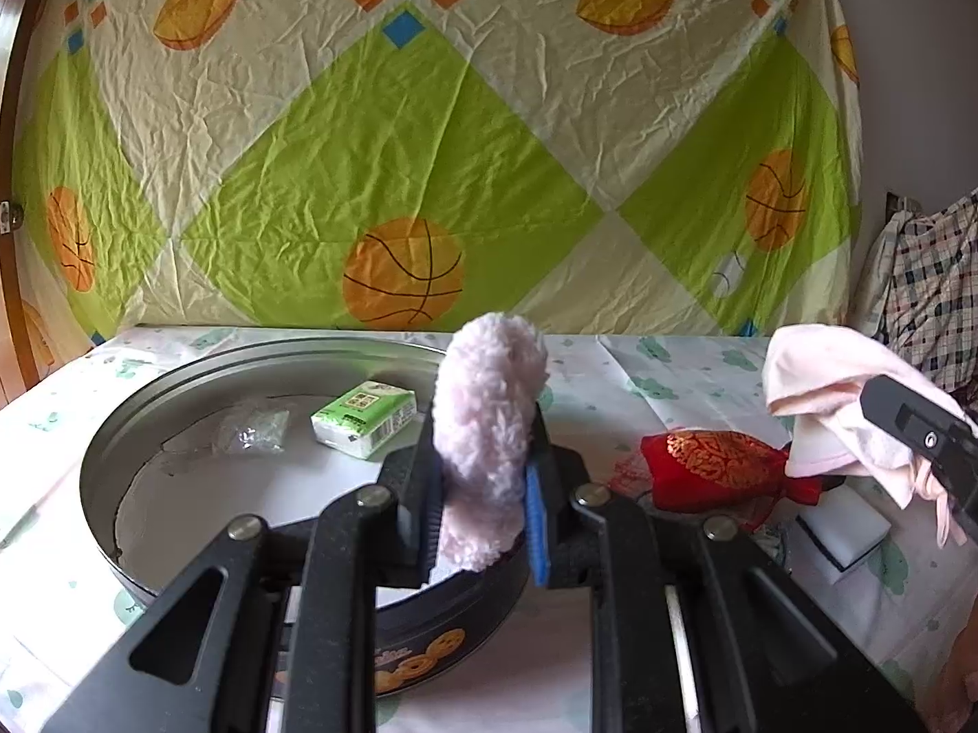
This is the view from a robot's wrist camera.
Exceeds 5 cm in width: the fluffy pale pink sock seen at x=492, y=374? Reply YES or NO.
NO

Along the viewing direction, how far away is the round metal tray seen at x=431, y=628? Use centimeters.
Approximately 11.6 cm

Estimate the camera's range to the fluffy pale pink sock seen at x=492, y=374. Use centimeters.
Approximately 10.4 cm

